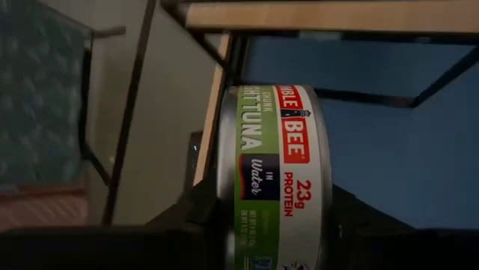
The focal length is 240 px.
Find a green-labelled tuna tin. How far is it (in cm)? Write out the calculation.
Pixel: (275, 186)
Edge pixels: (217, 177), (330, 177)
Size in pixels = 330 - 217 = 113 px
Physical size ≈ 3.4 cm
Depth = focal length * physical size / size in pixels = 240 * 3.4 / 113 = 7.2 cm
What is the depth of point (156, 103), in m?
1.401
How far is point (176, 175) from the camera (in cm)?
130.3
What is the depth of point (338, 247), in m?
0.066
